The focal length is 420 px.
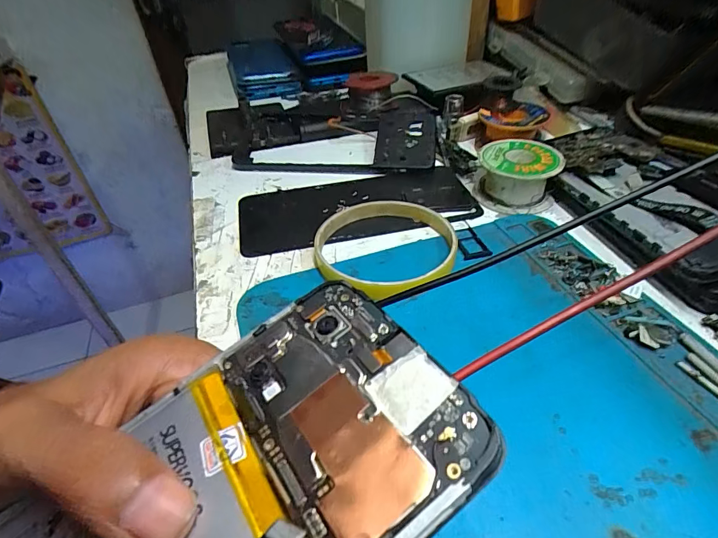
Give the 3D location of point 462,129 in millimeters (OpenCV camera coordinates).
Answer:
(86, -115, 347)

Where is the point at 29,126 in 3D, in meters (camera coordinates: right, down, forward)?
(-0.905, -0.391, 1.158)

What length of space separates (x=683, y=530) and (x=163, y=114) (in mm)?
1467

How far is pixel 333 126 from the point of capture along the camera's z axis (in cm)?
36.9

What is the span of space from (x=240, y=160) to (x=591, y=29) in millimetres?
289

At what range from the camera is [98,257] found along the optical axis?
1438mm

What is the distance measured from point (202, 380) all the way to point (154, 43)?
1.540 meters

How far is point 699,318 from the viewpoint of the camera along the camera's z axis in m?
0.202

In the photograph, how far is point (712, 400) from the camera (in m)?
0.169

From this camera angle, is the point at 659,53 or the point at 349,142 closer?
the point at 659,53

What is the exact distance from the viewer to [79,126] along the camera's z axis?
125.6 cm

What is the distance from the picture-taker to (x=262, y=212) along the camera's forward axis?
0.299 metres

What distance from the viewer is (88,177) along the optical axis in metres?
1.318

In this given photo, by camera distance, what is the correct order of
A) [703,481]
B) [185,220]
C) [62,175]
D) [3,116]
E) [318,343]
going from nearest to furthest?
[318,343], [703,481], [3,116], [62,175], [185,220]

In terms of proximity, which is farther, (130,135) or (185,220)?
(185,220)

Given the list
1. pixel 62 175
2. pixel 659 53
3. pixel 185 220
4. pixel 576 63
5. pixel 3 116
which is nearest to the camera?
pixel 659 53

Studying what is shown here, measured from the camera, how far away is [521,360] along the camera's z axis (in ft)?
0.613

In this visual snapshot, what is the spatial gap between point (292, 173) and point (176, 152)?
1208mm

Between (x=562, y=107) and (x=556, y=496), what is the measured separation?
0.319 meters

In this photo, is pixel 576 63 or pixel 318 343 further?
pixel 576 63

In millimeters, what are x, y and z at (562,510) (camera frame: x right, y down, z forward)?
(69, 82, 143)

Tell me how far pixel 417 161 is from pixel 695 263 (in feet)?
0.608

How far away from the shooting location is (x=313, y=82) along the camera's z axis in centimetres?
48.9
